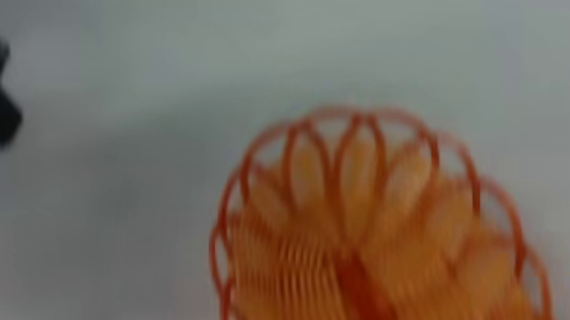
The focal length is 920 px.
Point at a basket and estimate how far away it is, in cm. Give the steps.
Position in the image: (375, 282)
Endpoints: (211, 277), (532, 251)
Size in the image = sqrt((532 - 211)**2 + (277 - 251)**2) = 322 px
Physical size ~ 13.9 cm
Depth = focal length * physical size / size in the image = 920 * 13.9 / 322 = 39.7 cm
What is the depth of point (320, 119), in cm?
43.9
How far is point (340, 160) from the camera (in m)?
0.415
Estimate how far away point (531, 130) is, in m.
0.441
